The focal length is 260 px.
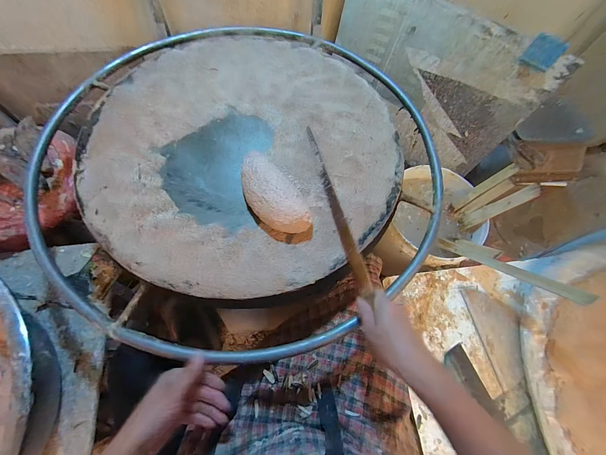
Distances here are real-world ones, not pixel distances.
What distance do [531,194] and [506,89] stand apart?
0.280 m

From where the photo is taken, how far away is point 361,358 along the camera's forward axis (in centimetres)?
47.0

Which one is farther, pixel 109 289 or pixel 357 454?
pixel 109 289

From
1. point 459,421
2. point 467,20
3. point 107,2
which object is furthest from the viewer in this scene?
point 107,2

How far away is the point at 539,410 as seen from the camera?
0.515 metres

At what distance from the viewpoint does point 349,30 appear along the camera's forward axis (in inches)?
31.66

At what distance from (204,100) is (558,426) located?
3.190 feet

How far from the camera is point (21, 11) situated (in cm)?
69.8

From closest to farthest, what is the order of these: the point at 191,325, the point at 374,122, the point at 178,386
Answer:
the point at 178,386 < the point at 374,122 < the point at 191,325

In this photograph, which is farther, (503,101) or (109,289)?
(503,101)

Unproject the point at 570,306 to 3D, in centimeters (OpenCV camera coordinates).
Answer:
(59.4, 17.5, 57.0)

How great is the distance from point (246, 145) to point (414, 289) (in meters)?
0.508

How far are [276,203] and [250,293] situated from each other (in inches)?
5.87

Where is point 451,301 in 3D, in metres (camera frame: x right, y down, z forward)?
(0.360, 0.180, 0.621)

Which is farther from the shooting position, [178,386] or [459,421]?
[178,386]

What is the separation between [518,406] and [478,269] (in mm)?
292

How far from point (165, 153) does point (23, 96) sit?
795mm

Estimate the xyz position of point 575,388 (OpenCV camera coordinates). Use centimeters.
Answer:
(54.8, 32.5, 51.6)

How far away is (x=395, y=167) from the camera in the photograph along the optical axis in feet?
1.707

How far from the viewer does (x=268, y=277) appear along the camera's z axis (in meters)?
0.416

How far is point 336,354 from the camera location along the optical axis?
0.475 metres

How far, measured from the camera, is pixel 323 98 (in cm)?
58.7

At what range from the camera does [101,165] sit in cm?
47.8
